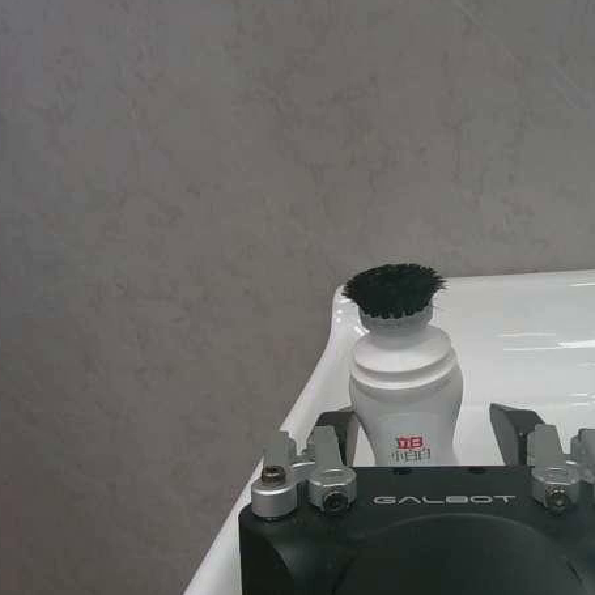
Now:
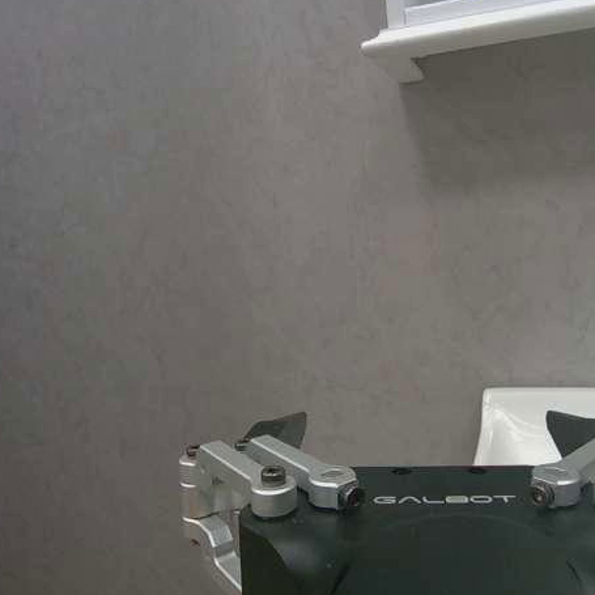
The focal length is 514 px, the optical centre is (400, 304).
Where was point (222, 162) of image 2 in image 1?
out of view
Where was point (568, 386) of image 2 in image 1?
[457, 276]
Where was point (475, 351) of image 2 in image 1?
[322, 230]
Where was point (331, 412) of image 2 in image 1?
[134, 332]
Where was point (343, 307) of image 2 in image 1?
[122, 174]
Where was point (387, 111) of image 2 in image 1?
out of view
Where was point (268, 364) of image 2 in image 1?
[31, 268]
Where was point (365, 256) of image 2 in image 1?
[141, 88]
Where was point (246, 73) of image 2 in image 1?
out of view
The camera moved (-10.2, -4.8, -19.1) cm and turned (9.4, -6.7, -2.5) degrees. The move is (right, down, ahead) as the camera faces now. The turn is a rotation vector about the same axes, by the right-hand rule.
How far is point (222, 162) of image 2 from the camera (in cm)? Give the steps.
Same point in image 1: out of view, so can't triangulate
Estimated depth ≈ 63.6 cm
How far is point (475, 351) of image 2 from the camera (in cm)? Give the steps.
Same point in image 1: (322, 230)
Lens distortion: small
Without the rotation = (322, 230) rotated by (-9.4, 6.7, 2.5) degrees = (385, 313)
Shift in x = 385 − 475 = -90 px
Pixels from centre = 385 − 400 = -15 px
Depth = (focal length × move right − pixels from centre × move ahead) ÷ shift = (514 × (-10.2) − (-15) × (-19.1)) ÷ (-90) = (-5242.8 − 286.5) ÷ (-90) = -5529.3 ÷ (-90) = 61.4 cm
